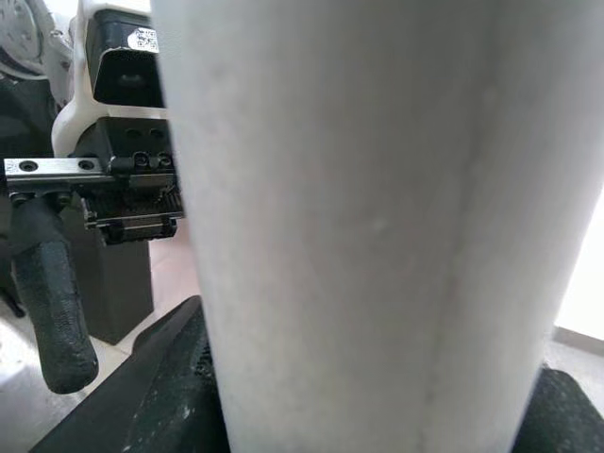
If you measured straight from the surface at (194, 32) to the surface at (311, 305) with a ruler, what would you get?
38 mm
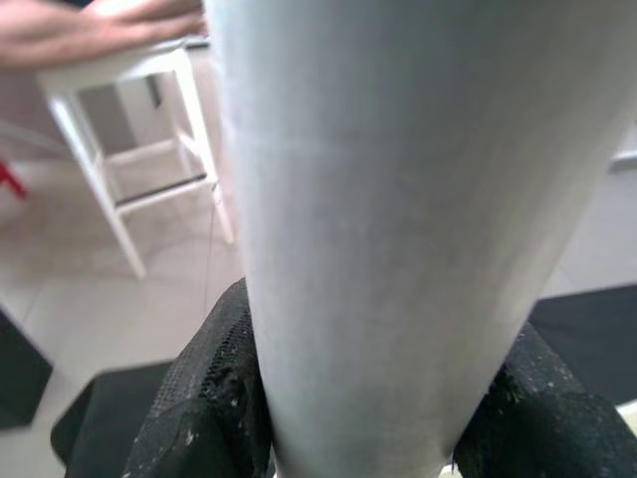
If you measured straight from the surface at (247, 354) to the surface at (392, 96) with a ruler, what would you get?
44 mm
